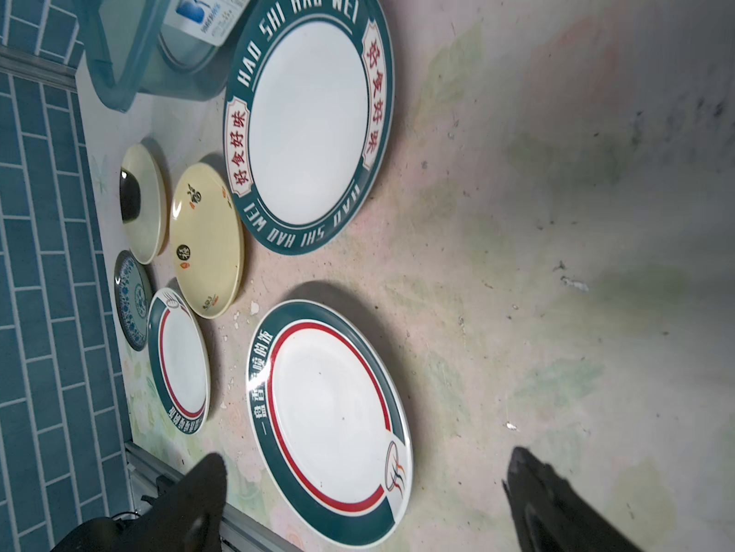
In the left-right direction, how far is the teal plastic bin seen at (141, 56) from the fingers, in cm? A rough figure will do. That's 16 centimeters left.
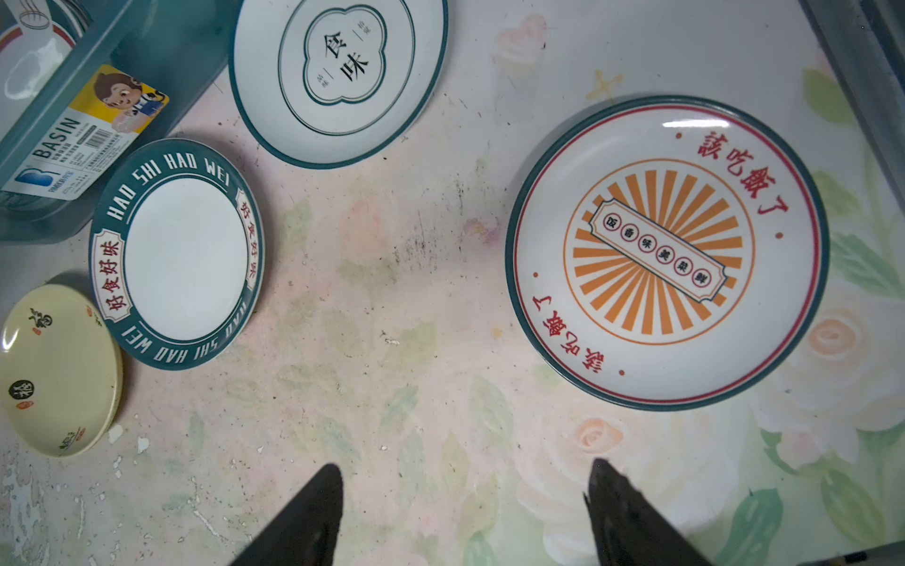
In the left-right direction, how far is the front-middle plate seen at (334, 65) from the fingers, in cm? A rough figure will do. That's 10 centimeters left.
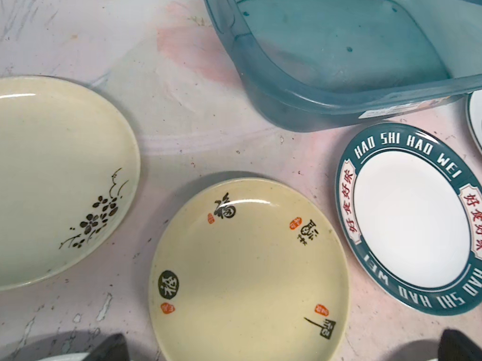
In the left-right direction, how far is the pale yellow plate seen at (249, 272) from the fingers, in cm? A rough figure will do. That's 3 centimeters left.
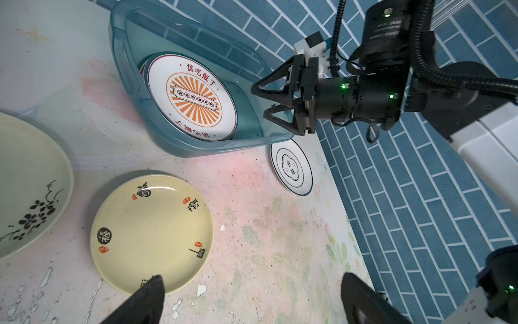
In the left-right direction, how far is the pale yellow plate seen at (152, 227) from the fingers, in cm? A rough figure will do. That's 14 centimeters left.
